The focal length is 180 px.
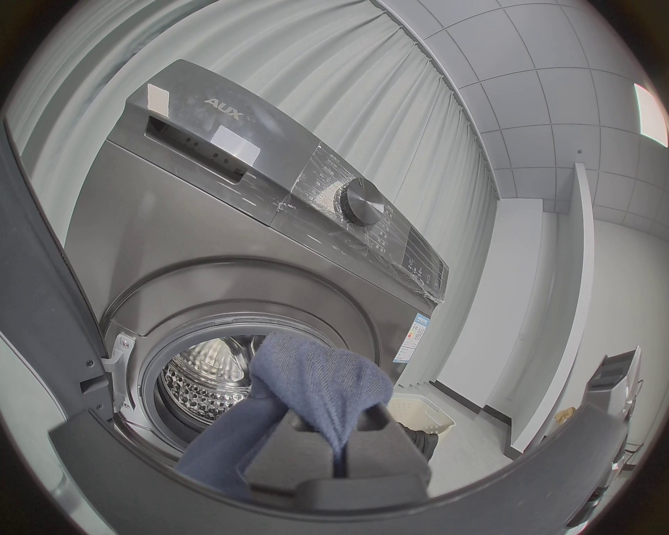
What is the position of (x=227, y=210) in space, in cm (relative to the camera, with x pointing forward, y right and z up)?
(15.2, -10.1, 5.4)

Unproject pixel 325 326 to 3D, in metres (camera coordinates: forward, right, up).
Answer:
(0.243, -0.012, -0.082)

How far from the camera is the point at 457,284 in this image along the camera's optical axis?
1.560 metres

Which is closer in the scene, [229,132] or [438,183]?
[229,132]

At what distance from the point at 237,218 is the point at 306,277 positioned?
10.0cm

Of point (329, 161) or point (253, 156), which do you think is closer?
point (253, 156)

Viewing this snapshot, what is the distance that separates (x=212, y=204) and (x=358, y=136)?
0.943 m

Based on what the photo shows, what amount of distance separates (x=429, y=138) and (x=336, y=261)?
146.4 centimetres

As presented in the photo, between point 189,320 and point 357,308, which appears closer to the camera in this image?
point 189,320

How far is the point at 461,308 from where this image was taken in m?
1.747

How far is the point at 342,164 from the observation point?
204 mm

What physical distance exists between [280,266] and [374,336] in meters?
0.192

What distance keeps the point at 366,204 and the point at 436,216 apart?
1254mm

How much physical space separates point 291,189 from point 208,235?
0.302ft

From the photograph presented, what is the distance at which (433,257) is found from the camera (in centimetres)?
32.8

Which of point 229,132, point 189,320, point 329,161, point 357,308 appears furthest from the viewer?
point 357,308

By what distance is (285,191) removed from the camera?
0.552 ft

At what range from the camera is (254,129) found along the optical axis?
143mm

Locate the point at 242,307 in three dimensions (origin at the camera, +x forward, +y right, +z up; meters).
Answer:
(0.184, -0.102, -0.044)

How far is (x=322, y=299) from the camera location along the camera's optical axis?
0.229 meters

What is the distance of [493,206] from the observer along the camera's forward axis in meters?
1.970

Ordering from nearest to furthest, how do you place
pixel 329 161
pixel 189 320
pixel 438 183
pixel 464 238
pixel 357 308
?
pixel 189 320, pixel 329 161, pixel 357 308, pixel 438 183, pixel 464 238

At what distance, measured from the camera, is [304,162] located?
0.176 metres
